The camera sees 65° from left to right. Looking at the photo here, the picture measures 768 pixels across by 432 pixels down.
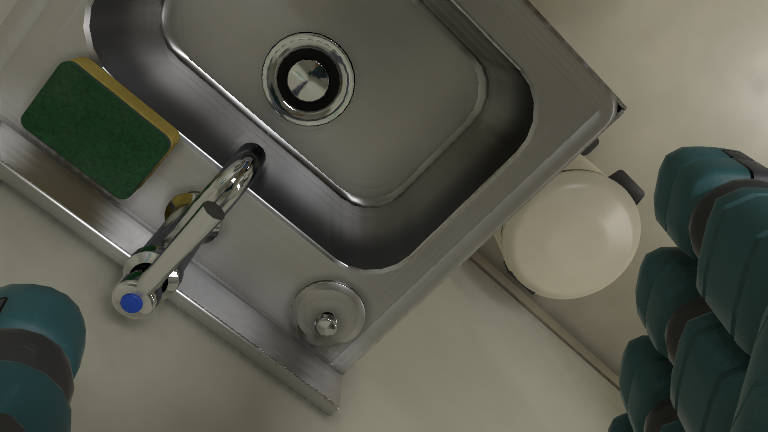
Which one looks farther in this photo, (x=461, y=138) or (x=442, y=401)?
(x=442, y=401)

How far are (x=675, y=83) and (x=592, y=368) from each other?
2.309 ft

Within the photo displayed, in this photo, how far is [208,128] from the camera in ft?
1.741

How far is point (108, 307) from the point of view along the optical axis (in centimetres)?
43.6

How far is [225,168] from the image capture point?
0.411 m

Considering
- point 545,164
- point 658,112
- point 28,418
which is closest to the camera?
point 28,418

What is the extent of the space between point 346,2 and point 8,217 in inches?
13.24

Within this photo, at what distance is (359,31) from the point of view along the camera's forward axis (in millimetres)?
580

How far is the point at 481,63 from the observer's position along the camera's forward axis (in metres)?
0.588

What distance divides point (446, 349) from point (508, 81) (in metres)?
0.456

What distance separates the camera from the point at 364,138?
618mm

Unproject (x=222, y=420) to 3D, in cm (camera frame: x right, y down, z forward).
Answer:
(-11.6, 14.7, 43.6)

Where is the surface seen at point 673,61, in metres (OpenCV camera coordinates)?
(0.636, -0.339, 1.336)

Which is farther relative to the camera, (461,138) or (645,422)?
(461,138)

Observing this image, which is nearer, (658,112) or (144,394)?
(144,394)

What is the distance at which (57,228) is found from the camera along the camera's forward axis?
45.8 cm

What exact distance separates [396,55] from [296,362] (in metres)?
0.303

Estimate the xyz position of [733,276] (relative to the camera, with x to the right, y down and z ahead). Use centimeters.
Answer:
(6.3, 1.1, 11.0)

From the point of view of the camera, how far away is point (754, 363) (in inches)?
2.83

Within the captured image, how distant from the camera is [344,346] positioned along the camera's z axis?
564 millimetres

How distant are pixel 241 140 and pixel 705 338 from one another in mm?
488

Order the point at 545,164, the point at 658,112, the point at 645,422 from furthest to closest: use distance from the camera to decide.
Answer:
the point at 658,112 > the point at 545,164 > the point at 645,422

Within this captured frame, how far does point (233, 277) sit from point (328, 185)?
149mm
